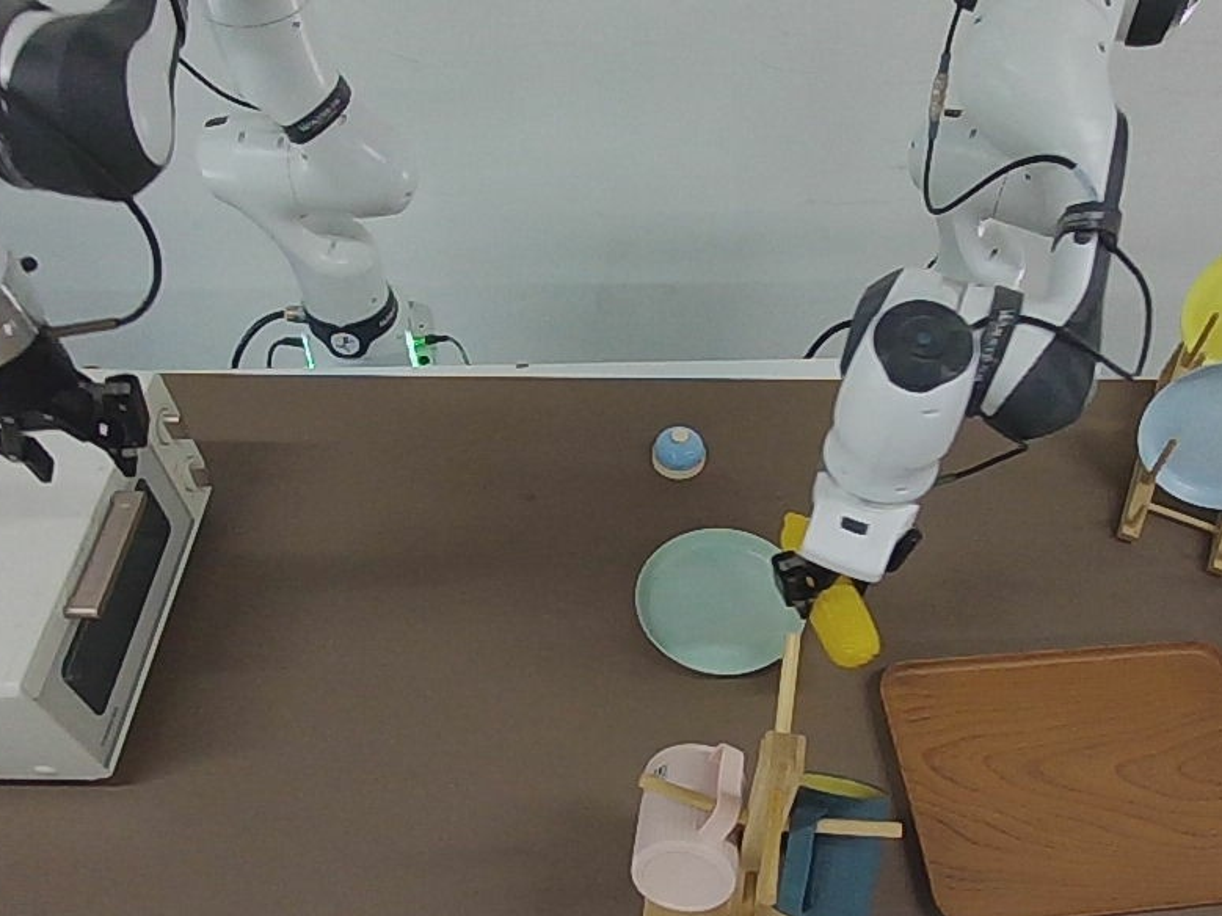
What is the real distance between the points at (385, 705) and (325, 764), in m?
0.08
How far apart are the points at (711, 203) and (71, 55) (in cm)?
136.8
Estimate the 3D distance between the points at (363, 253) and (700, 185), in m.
0.74
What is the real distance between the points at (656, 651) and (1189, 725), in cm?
53.9
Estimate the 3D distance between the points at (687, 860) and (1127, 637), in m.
0.60
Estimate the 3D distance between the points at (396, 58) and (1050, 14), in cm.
113.1
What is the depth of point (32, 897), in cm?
85.1
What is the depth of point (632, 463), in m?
1.16
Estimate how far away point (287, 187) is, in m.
1.09
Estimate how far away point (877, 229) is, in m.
1.81
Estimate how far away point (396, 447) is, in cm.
117.0
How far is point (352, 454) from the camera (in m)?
1.17
